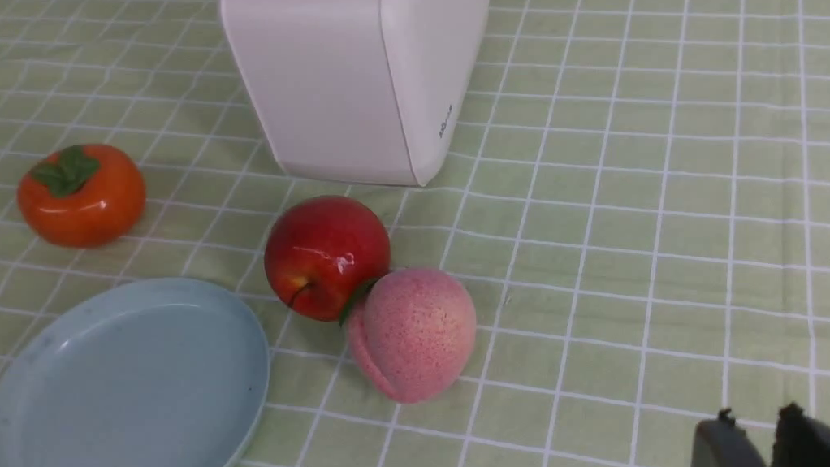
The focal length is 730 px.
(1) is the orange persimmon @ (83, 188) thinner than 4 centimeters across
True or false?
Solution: False
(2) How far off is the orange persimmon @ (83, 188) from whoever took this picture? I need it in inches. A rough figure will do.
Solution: 21
